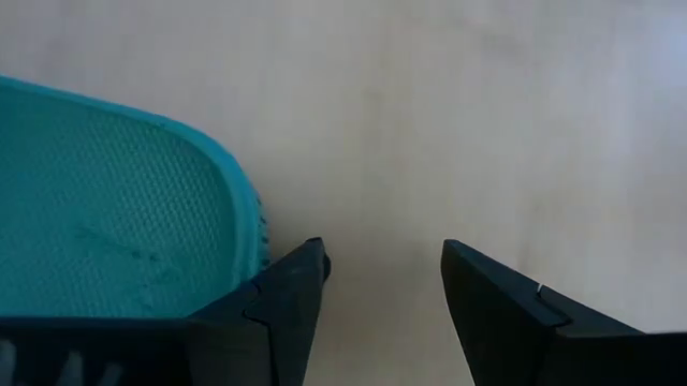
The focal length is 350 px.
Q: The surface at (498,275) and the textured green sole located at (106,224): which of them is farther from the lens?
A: That's the textured green sole located at (106,224).
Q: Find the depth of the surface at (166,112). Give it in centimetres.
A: Maybe 11.2 cm.
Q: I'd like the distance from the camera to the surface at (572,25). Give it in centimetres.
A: The camera is 14.5 cm from the surface at (572,25).
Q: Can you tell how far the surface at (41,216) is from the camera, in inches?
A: The camera is 3.9 in from the surface at (41,216).
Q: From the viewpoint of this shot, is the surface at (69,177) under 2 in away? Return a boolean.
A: false
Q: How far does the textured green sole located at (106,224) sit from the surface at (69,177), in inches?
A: It's about 0.7 in.
